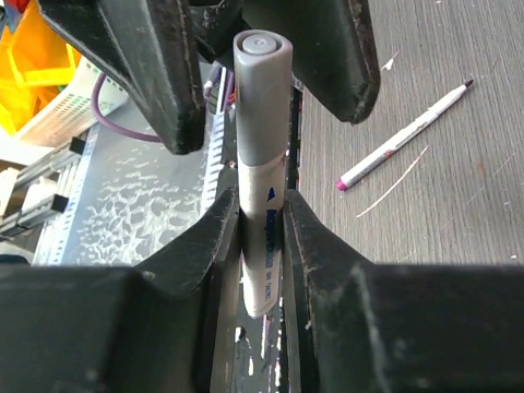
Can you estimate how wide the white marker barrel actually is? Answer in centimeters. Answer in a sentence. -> The estimated width of the white marker barrel is 1.2 centimetres.
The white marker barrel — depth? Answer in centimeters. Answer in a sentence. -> The photo places the white marker barrel at a depth of 12.2 centimetres.
